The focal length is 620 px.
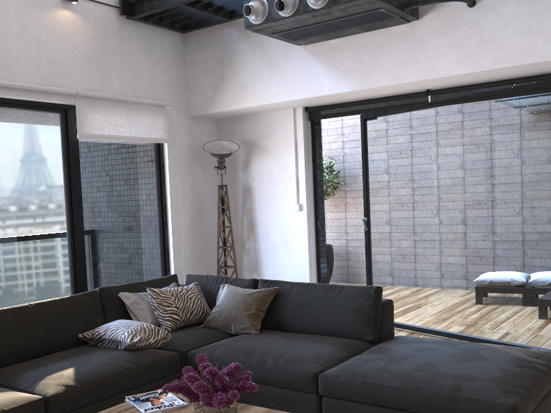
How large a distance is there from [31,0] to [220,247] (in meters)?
2.55

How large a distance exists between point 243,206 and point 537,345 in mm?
2774

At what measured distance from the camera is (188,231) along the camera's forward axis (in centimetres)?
564

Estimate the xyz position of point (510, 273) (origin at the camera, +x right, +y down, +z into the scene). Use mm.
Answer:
(1852, 530, 4892)

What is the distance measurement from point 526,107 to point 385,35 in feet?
4.01

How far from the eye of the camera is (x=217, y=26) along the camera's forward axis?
544 centimetres

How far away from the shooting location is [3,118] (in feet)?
14.0

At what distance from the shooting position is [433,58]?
4.33 m

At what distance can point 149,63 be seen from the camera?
17.4 ft

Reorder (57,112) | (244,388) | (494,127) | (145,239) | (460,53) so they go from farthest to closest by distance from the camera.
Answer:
(145,239) > (494,127) > (57,112) > (460,53) > (244,388)

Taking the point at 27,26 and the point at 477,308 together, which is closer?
the point at 27,26

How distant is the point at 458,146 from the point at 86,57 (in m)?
3.10

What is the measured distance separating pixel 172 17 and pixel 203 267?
2.25 m

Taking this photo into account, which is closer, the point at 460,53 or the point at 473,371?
the point at 473,371

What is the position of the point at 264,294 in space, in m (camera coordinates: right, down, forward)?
(-0.07, 0.61, 4.23)

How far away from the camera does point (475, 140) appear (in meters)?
5.10

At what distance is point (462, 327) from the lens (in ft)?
17.3

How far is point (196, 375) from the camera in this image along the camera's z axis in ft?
8.16

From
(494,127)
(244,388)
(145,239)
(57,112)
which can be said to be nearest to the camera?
(244,388)

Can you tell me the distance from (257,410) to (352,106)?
3.18 meters

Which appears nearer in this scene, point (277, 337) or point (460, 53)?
point (277, 337)

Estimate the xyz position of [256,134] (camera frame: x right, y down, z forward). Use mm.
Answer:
(-179, -665, 5740)

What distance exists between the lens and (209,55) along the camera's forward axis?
5509mm
